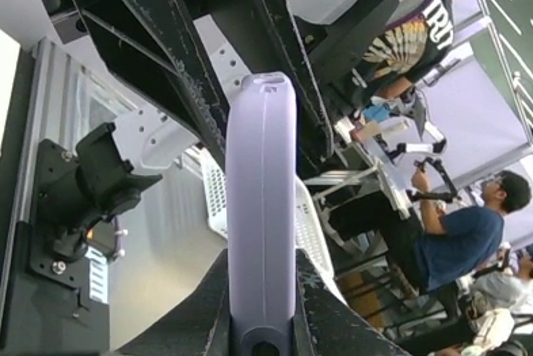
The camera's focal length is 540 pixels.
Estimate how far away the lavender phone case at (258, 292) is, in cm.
9.7
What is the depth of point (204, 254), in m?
0.898
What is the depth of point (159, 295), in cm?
74.1
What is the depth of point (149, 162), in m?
0.535
